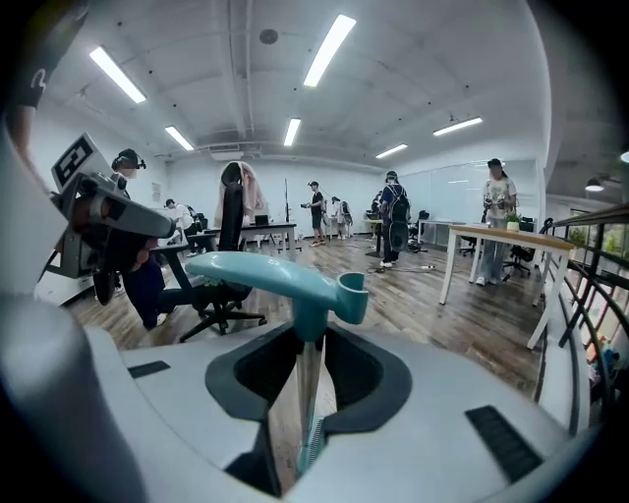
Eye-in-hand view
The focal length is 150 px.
Question: Checking: how far is the spot at pixel (x=182, y=247) from my camera right now? Report lengths in cm. Format: JSON
Answer: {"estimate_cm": 56}

Question: Checking: how far is the spot at pixel (x=347, y=145) from my camera right now? Report lengths in cm. Format: JSON
Answer: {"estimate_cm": 479}

Question: Checking: how far is the spot at pixel (x=415, y=158) from my camera right now? Report lengths in cm. Format: JSON
Answer: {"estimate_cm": 411}

Question: Checking: how far is the spot at pixel (x=219, y=333) from my camera right now? Report lengths in cm. Format: JSON
Answer: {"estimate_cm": 95}

Question: Checking: how far is the spot at pixel (x=431, y=207) from my camera right now? Report lengths in cm. Format: JSON
Answer: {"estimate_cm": 387}

Question: Checking: how far is the spot at pixel (x=300, y=219) from my camera right now? Report lengths in cm. Format: JSON
Answer: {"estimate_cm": 512}

